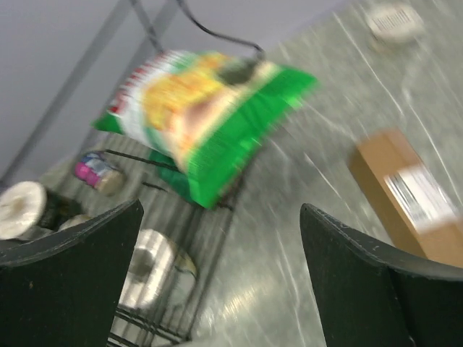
Quick sanity check: is the chip bag at 174,105 closer than 10 centimeters to the end effector tips? Format: JSON

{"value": false}

distance camera the can at 92,169
In cm, please. Format: JSON

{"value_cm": 51.6}

